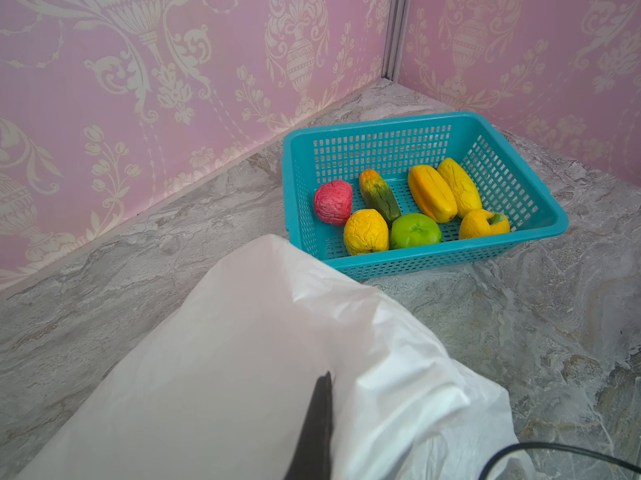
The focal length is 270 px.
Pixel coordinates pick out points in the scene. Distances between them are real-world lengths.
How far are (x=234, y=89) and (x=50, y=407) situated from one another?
520mm

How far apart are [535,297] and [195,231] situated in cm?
55.0

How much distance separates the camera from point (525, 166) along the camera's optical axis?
381 mm

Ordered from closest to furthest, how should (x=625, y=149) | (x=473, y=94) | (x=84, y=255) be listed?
(x=84, y=255) < (x=625, y=149) < (x=473, y=94)

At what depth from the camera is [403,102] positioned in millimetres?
695

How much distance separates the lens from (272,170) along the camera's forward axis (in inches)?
22.19

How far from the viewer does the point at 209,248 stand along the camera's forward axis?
46.1 cm

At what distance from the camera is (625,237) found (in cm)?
42.8

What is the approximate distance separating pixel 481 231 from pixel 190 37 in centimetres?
52.7

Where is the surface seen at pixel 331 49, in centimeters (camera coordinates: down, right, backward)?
(-41.9, 2.7, -62.8)

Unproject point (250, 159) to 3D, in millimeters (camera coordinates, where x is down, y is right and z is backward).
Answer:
(-164, -150, -589)

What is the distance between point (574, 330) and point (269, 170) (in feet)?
1.82

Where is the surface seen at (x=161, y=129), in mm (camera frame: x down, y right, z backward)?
(-180, -275, -480)

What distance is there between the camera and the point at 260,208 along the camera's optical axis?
50.6 cm

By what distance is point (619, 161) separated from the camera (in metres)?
0.54

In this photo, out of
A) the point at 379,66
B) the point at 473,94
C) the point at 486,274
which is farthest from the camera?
the point at 379,66

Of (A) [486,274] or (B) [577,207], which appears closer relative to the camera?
(A) [486,274]

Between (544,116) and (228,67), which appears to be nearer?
(228,67)

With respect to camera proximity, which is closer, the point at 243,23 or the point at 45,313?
the point at 45,313

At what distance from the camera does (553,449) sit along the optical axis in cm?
28.5

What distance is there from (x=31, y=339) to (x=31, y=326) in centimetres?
2.0

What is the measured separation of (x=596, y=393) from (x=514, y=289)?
13.7 centimetres

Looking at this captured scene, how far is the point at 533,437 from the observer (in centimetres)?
29.2
